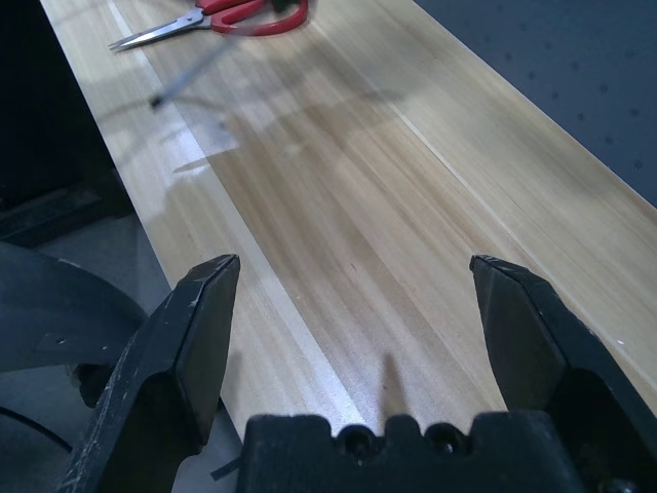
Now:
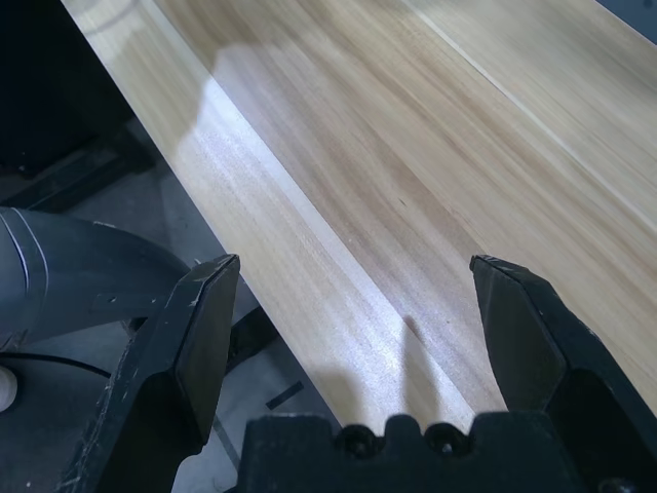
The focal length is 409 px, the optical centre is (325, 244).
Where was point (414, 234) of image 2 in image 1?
[360, 298]
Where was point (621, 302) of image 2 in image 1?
hidden
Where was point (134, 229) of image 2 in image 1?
[102, 273]
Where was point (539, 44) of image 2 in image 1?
[491, 139]
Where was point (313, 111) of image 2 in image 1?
[280, 174]
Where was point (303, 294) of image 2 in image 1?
[244, 346]
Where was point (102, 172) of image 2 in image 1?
[80, 212]
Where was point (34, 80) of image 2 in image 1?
[30, 119]
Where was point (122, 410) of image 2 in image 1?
on the gripper
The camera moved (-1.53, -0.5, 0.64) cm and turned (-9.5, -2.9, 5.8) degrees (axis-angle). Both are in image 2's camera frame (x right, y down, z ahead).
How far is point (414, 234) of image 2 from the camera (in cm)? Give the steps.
Same point in image 1: (360, 298)
Lens distortion: small
Without the rotation = (360, 298) rotated by (9.5, 2.9, -5.8) degrees = (382, 225)
Shift in x = 382 - 414 = -32 px
Pixels from centre = 382 - 325 = 57 px
Depth = (focal length · move right - pixels from centre · move ahead) / shift = (409 · (-1.53) - 57 · 0.64) / (-32) = (-625.77 - 36.48) / (-32) = -662.25 / (-32) = 20.7 cm
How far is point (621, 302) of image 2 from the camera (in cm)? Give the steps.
Same point in image 1: hidden, so can't triangulate
Depth by eye ≈ 19.5 cm
